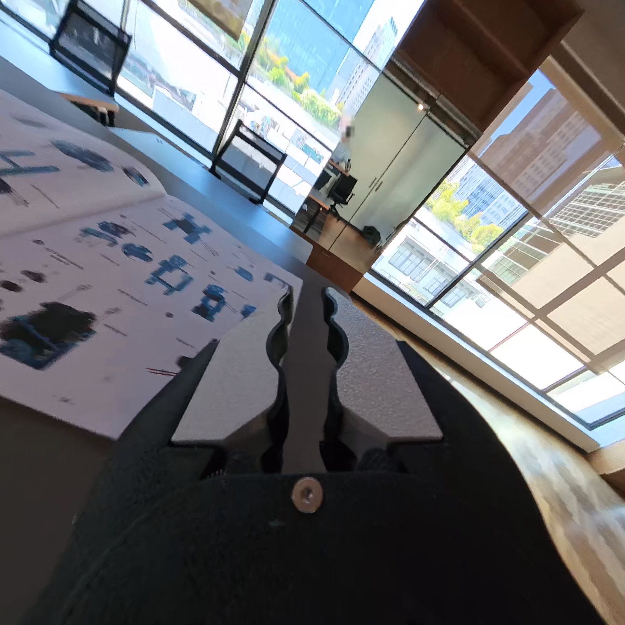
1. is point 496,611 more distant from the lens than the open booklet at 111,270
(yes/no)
no
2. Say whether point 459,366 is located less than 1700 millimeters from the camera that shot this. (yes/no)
no
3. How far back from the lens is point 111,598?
Roughly 4 centimeters from the viewpoint.
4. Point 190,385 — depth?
Depth: 8 centimeters.
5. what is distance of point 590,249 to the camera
I'd say 306 centimeters.
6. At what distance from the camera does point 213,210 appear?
Close to 39 centimeters.
